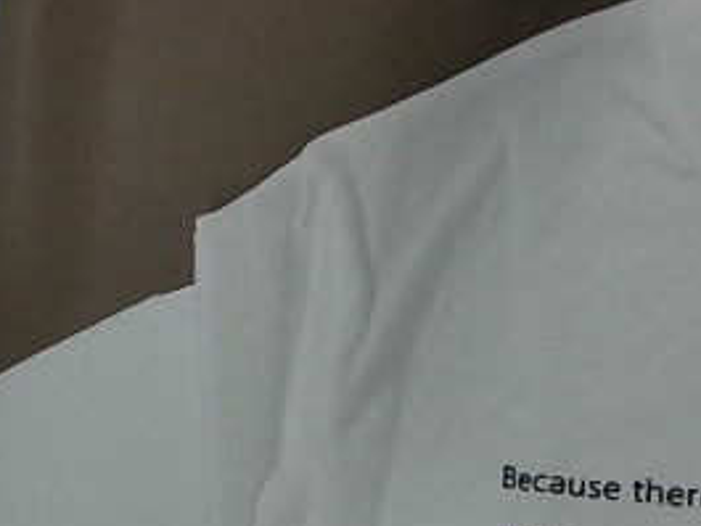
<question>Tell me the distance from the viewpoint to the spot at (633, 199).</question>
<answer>The distance from the camera to the spot at (633, 199) is 478 millimeters.</answer>
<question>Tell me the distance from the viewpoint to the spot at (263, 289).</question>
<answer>The distance from the camera to the spot at (263, 289) is 549 millimeters.</answer>
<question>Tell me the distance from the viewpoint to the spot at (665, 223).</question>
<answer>The distance from the camera to the spot at (665, 223) is 471 millimeters.</answer>
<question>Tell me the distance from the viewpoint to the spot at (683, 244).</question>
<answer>The distance from the camera to the spot at (683, 244) is 466 millimeters.</answer>
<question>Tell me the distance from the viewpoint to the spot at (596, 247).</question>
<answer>The distance from the camera to the spot at (596, 247) is 482 millimeters.</answer>
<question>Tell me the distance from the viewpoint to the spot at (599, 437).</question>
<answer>The distance from the camera to the spot at (599, 437) is 463 millimeters.</answer>
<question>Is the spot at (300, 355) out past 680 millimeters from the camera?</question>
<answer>no</answer>
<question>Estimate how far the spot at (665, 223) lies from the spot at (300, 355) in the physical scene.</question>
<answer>A string stretched from the spot at (300, 355) to the spot at (665, 223) would measure 160 millimeters.</answer>
